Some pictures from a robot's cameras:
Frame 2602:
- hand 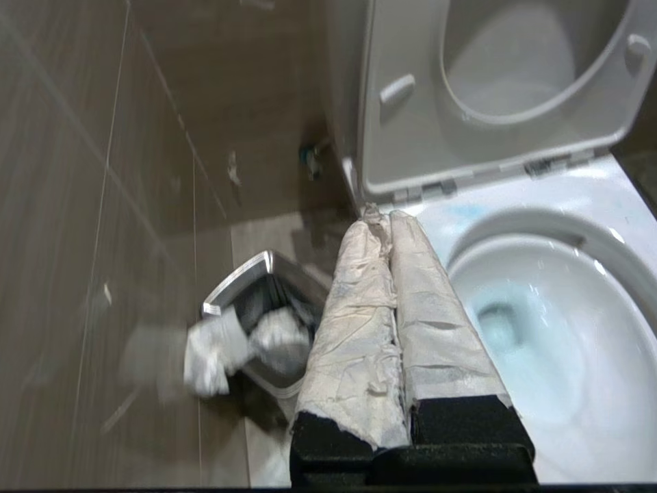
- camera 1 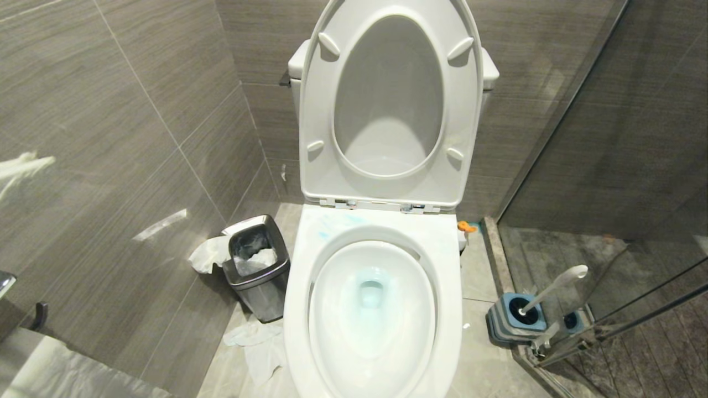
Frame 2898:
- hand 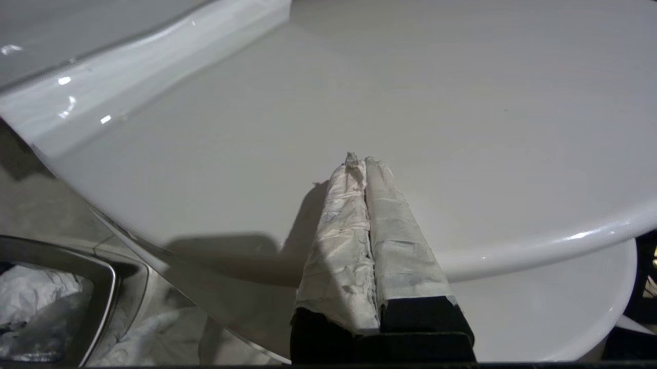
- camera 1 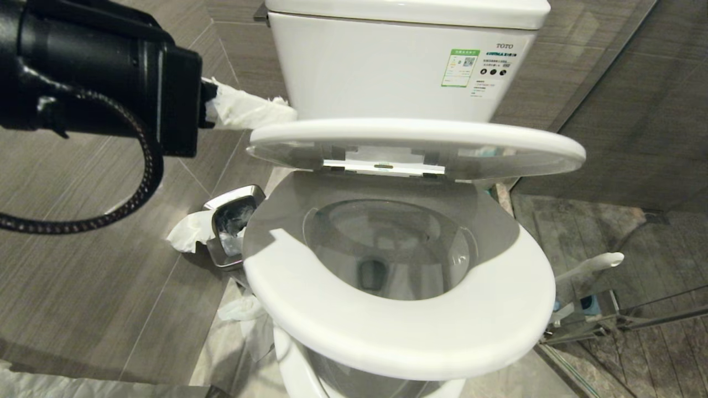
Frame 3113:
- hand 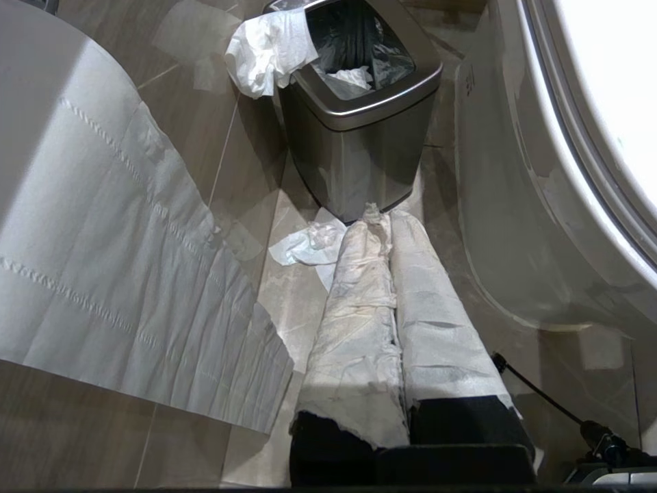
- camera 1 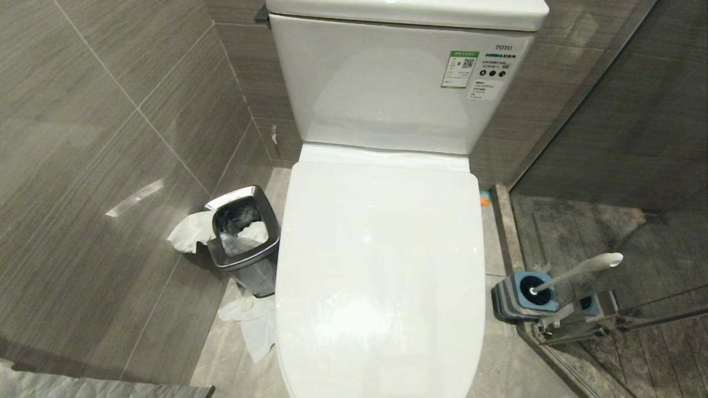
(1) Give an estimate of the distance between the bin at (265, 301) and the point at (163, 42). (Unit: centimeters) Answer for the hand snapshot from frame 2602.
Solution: 50.5
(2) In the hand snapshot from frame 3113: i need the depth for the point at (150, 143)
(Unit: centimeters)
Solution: 18.3
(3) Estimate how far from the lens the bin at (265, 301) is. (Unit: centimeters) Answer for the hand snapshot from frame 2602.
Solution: 83.8
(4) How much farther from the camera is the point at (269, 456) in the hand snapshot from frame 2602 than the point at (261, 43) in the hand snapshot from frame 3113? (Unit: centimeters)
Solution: 29.6
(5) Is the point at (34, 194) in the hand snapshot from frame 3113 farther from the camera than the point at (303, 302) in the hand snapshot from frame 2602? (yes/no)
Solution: no
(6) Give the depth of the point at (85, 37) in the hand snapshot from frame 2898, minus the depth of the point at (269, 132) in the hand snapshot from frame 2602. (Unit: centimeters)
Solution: -64.5
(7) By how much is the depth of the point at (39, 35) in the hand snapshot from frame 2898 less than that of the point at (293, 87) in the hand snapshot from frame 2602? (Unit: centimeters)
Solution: 59.1
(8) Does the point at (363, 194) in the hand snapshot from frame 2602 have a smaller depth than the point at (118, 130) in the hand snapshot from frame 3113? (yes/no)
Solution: no
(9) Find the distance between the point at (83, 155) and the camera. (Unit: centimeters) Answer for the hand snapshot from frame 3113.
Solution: 14.8
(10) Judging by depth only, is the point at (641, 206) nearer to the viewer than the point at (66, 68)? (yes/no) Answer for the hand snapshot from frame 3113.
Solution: no
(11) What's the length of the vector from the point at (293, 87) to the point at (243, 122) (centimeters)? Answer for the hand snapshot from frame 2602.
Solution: 13.7
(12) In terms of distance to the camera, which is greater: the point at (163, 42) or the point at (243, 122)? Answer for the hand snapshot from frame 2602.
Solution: point at (243, 122)
